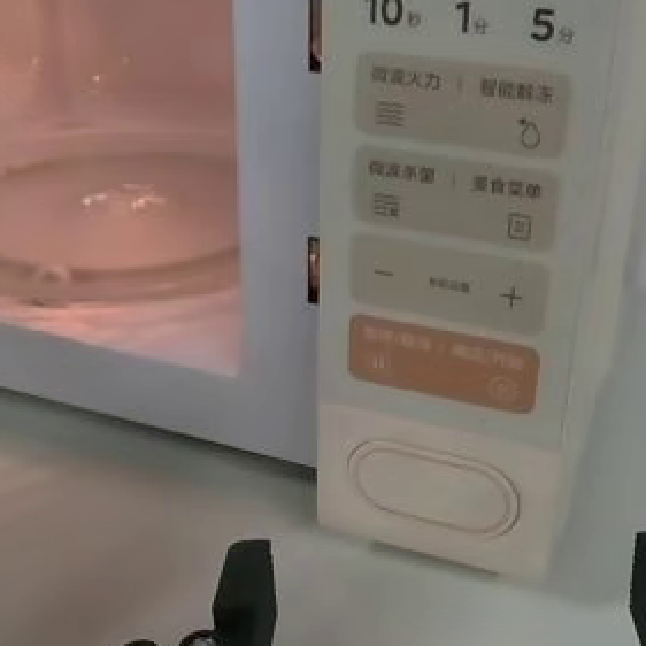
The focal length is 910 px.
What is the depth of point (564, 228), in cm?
24.4
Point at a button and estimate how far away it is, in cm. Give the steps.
Position in the image: (408, 481)
Endpoints: (350, 466), (517, 508)
Size in pixels = √((517 − 350)² + (508 − 466)²) = 172 px
Physical size ≈ 5.6 cm
Distance from the camera = focal length × physical size ÷ size in pixels = 910 × 5.6 ÷ 172 = 29.6 cm
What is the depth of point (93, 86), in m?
0.62
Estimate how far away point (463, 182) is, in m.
0.25
